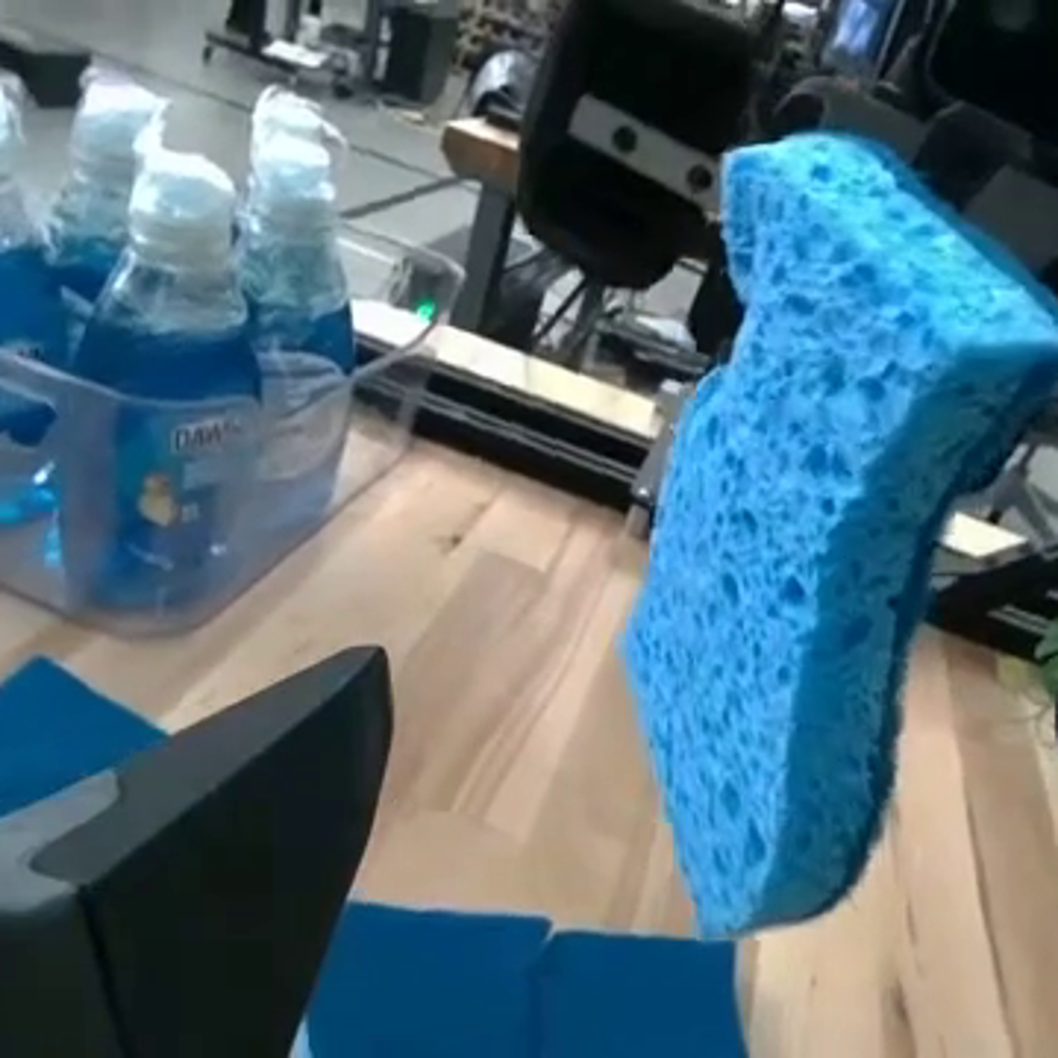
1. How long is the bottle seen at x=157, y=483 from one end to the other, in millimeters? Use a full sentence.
Tip to tip, the bottle seen at x=157, y=483 measures about 168 mm.
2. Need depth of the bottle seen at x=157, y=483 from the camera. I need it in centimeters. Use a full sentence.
Seen from the camera, the bottle seen at x=157, y=483 lies at a depth of 34 cm.
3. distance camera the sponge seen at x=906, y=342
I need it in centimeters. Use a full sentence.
The sponge seen at x=906, y=342 appears at a camera distance of 9 cm.
